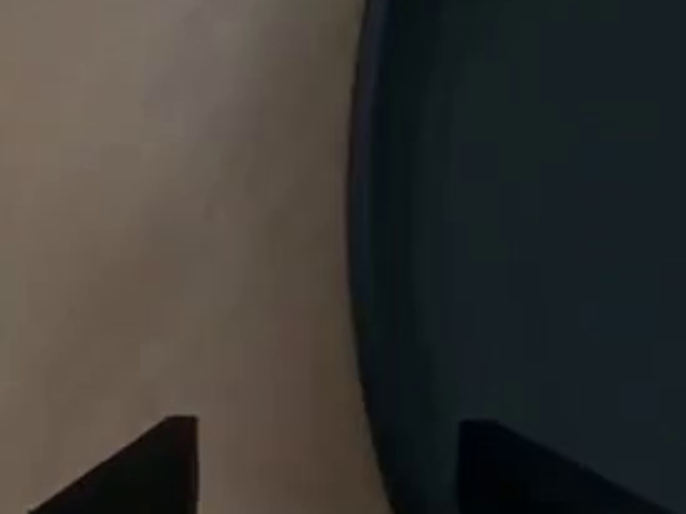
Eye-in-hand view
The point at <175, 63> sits 0.13 metres from the camera.
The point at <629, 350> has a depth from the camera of 0.14 metres.
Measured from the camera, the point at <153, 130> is 0.13 metres away.
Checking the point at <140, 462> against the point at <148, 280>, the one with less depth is the point at <140, 462>.
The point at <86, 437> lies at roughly 0.12 metres from the camera.
